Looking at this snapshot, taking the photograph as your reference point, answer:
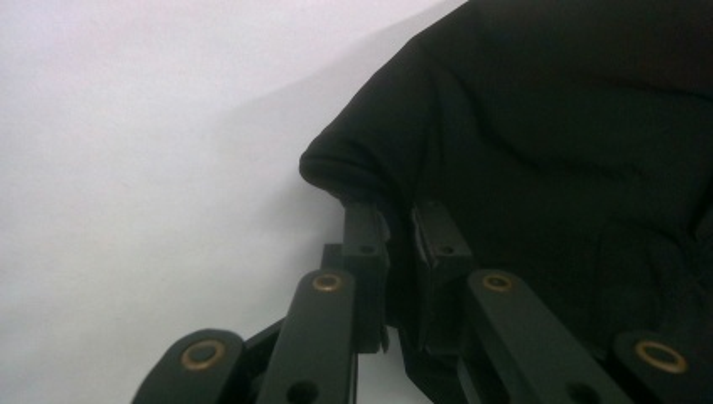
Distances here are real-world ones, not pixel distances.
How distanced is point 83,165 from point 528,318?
125 millimetres

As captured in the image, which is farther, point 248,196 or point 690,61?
point 690,61

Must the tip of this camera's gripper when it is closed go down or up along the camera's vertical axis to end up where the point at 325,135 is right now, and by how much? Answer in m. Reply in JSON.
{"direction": "up", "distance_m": 0.028}

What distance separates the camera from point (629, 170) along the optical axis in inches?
5.99

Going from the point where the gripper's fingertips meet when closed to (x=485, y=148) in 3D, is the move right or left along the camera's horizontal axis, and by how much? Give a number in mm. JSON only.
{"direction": "right", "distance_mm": 35}

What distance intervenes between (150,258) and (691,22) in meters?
0.235

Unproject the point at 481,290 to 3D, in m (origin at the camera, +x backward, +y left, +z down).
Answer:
(-0.068, -0.023, 0.017)

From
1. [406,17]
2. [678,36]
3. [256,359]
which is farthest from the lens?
[678,36]

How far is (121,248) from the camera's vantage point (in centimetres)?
11.0

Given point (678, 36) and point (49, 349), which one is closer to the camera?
point (49, 349)

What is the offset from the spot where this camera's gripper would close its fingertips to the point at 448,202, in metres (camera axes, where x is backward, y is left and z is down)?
(-0.007, -0.021, -0.007)

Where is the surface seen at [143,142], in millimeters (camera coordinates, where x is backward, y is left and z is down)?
(-113, 67, -19)

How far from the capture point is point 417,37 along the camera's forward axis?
0.126 meters

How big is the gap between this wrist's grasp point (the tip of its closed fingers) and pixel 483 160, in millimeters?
43

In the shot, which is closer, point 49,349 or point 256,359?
point 256,359

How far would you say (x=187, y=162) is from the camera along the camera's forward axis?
0.383ft

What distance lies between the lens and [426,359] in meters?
0.106

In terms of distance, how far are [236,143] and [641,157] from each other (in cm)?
16.4

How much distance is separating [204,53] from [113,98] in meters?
0.031

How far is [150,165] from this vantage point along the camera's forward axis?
114mm

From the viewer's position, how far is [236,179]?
0.120 metres

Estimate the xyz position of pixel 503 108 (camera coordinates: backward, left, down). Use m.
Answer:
(-0.129, -0.052, -0.033)

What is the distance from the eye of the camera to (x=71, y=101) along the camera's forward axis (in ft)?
0.357

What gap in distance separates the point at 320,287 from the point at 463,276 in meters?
0.030

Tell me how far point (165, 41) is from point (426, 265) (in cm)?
10.7

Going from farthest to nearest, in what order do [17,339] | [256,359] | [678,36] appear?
[678,36]
[17,339]
[256,359]

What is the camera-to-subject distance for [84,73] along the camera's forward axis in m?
0.110
